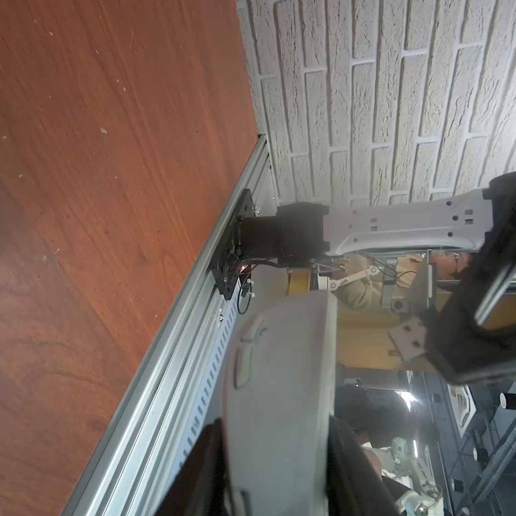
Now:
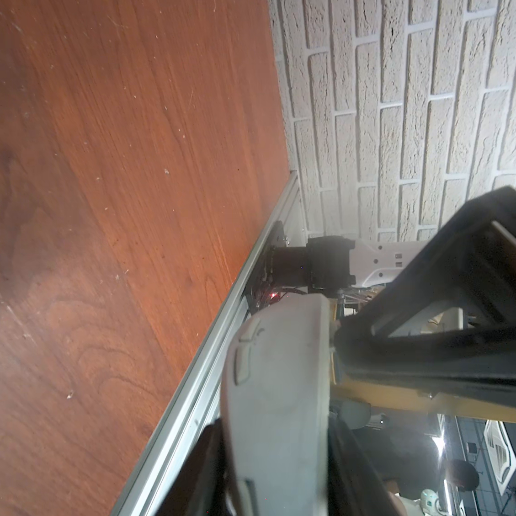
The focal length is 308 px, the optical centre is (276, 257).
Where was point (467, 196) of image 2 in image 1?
[439, 159]
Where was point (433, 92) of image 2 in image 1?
[407, 47]
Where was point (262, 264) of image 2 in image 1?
[229, 236]
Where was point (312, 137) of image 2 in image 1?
[281, 98]
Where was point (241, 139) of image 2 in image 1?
[199, 96]
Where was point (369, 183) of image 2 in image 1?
[341, 147]
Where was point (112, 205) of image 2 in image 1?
[29, 172]
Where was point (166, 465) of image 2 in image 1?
[125, 457]
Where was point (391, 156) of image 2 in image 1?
[363, 118]
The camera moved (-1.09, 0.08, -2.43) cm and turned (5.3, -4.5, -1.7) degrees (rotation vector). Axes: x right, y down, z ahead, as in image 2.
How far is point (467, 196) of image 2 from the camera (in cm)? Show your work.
Same point in image 1: (439, 159)
Lens distortion: small, but non-square pixels can throw off triangulation
Estimated depth ≈ 67.9 cm
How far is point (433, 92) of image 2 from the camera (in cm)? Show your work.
Same point in image 1: (407, 47)
Lens distortion: small, but non-square pixels can throw off triangulation
Estimated depth ≈ 58.6 cm
